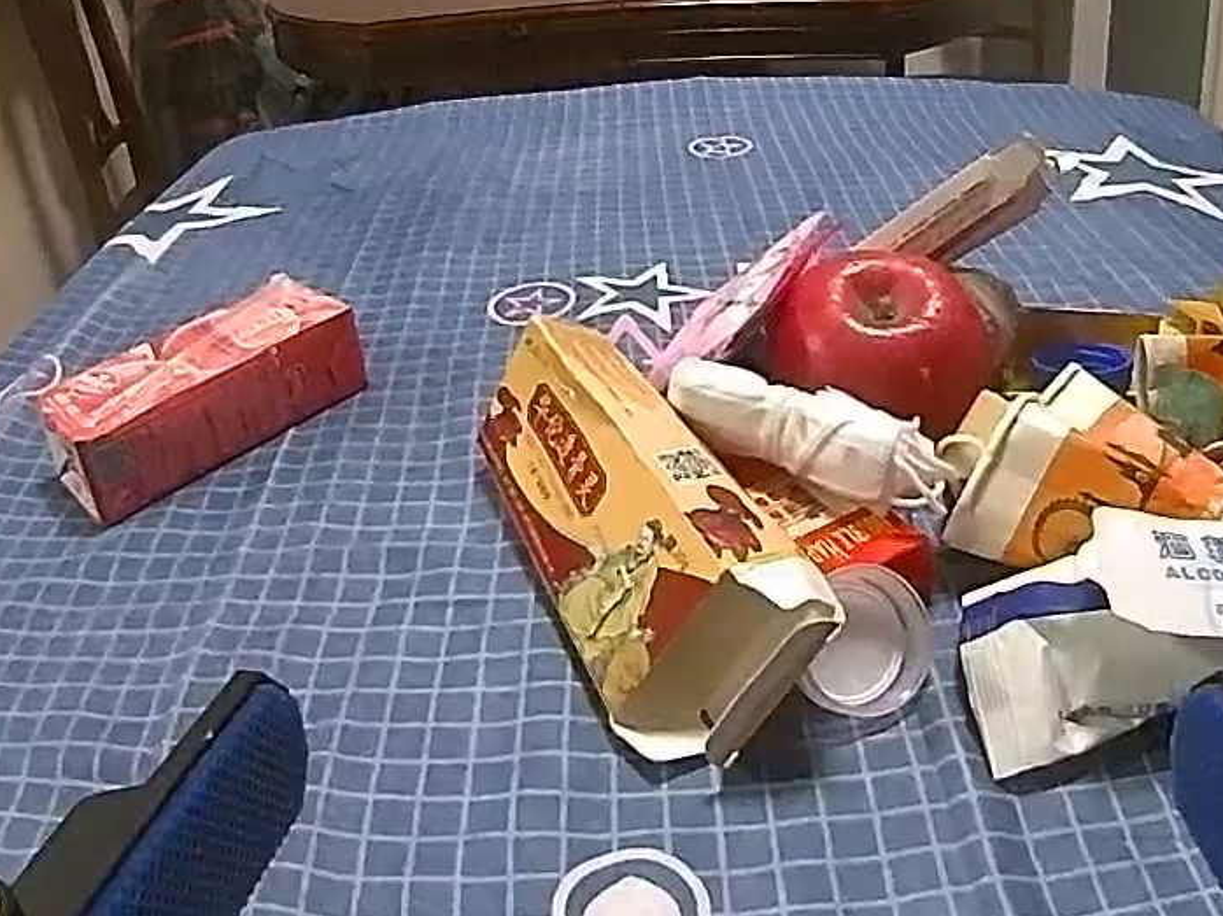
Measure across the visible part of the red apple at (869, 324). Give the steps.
Real size ≈ 7.5 cm
Opposite edges: (786, 294), (993, 371)
Size in pixels = √((993 − 786)² + (371 − 294)²) = 221 px
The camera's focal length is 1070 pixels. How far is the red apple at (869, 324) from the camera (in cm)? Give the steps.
Depth = focal length × real size / size in pixels = 1070 × 7.5 / 221 = 36.3 cm
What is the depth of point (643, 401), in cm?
32.9
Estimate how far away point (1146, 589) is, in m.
0.256
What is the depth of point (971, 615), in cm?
28.6
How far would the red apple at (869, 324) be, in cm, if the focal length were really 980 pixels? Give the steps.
Depth = focal length × real size / size in pixels = 980 × 7.5 / 221 = 33.3 cm
